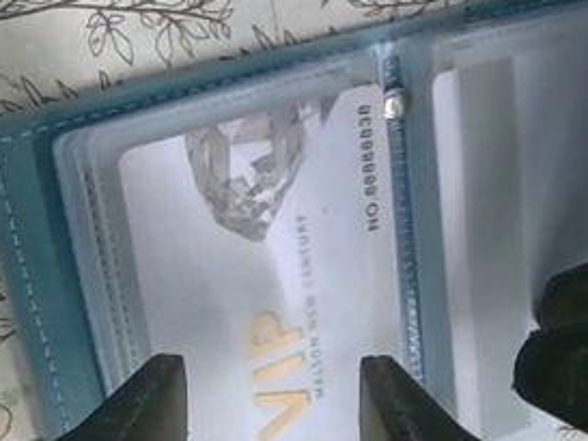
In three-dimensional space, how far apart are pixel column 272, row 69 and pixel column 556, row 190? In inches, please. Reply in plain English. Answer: Best guess: 2.8 in.
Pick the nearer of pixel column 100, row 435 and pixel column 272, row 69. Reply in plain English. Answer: Pixel column 100, row 435 is nearer.
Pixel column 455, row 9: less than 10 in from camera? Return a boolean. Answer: true
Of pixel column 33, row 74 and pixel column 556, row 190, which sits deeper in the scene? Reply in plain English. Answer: Pixel column 556, row 190 is farther.
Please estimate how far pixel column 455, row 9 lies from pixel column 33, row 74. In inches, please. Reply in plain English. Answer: Close to 3.4 in.
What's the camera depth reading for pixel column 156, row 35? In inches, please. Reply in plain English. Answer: It's roughly 6.3 in from the lens.
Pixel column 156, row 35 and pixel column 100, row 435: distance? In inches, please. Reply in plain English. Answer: Estimated: 3.1 in.
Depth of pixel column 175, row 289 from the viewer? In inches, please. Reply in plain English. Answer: Its depth is about 6.3 in.
